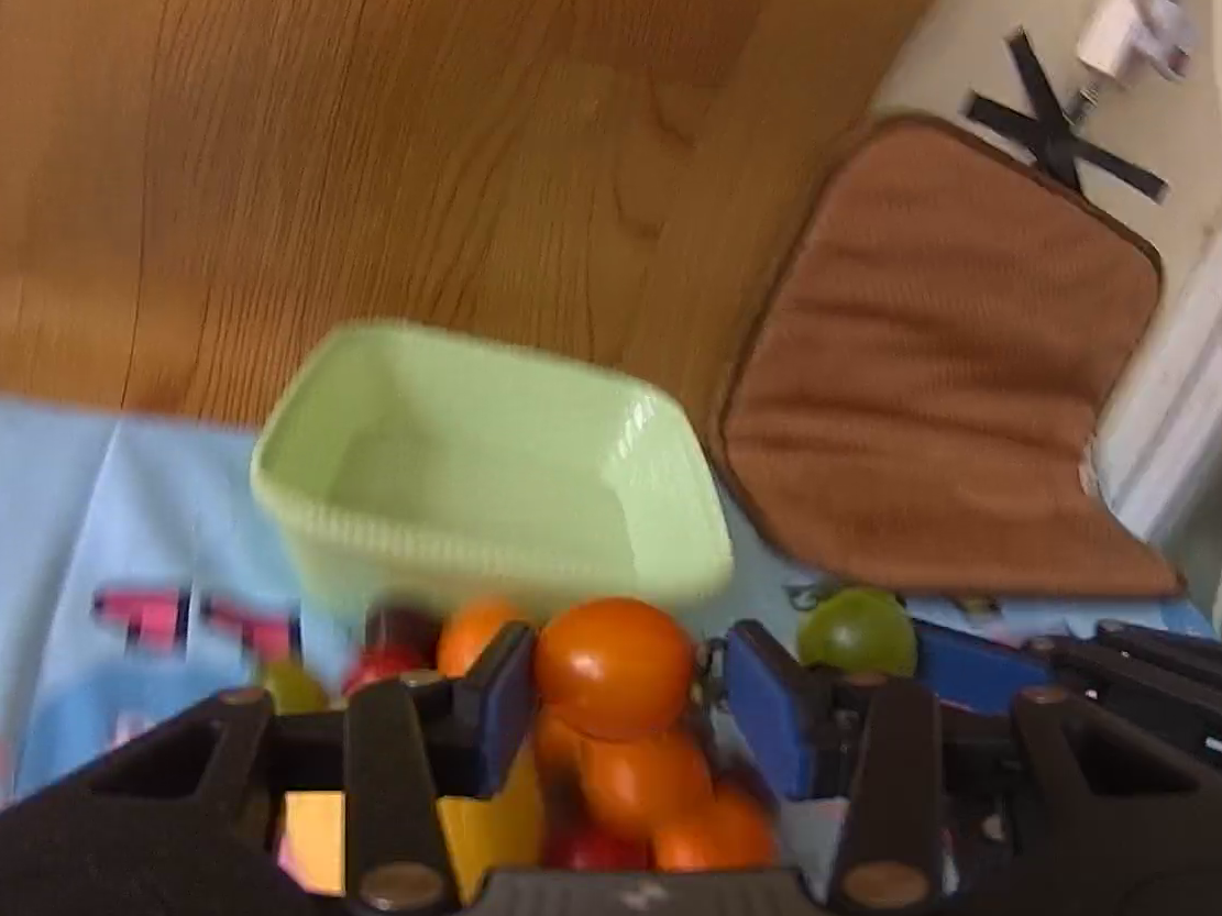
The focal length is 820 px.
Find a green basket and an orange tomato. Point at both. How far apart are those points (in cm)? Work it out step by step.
Green basket: pixel (436, 465), depth ~ 38.1 cm
Orange tomato: pixel (613, 664), depth ~ 13.7 cm
Offset across the image ~ 9.8 cm
Depth offset = 38.1 - 13.7 = 24.4 cm
Total distance = sqrt(offset across the image**2 + depth offset**2) = sqrt(9.8**2 + 24.4**2) = 26.3 cm
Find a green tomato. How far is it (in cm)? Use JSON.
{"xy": [857, 629], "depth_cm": 18.3}
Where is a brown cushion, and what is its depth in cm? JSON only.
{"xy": [949, 332], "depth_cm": 50.6}
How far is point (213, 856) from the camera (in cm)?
5.7
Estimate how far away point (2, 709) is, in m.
0.181
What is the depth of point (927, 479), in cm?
53.1
